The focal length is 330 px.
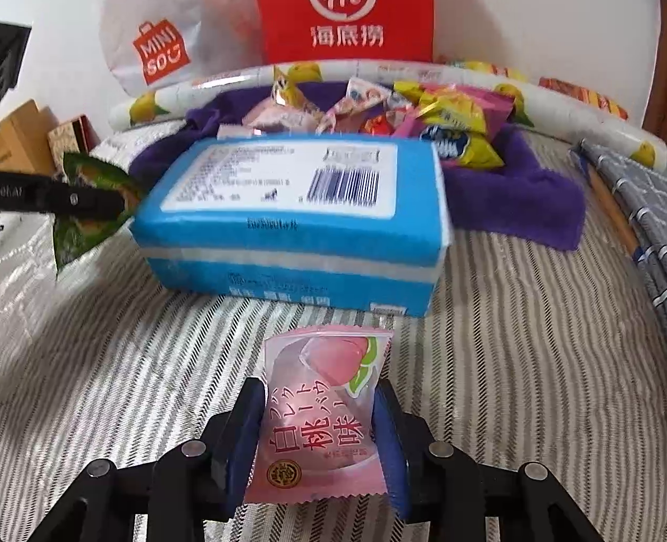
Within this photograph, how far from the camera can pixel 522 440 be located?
116mm

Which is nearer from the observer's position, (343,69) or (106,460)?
(106,460)

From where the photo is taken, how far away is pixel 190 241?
148 millimetres

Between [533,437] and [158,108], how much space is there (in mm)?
543

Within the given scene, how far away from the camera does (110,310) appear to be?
17.6cm

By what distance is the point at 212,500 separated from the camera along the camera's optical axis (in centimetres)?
5.8

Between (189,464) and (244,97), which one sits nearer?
(189,464)

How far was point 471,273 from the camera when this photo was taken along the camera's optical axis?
0.603ft

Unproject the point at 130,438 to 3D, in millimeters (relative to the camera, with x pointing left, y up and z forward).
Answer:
(101, -81, 122)

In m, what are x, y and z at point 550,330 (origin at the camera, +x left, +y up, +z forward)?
(-0.126, -0.031, 0.155)

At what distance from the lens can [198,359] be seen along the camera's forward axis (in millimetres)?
152

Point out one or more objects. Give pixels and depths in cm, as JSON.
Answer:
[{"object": "pink peach candy pack", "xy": [325, 420], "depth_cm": 9.9}, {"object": "blue tissue pack", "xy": [294, 219], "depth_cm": 13.2}]

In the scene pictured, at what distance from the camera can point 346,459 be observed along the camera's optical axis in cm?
9.4

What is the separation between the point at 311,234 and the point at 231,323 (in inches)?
2.73

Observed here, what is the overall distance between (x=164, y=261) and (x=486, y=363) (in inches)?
6.97

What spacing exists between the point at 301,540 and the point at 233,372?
85 millimetres

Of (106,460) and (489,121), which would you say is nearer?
(106,460)

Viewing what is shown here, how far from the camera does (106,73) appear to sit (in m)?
0.51
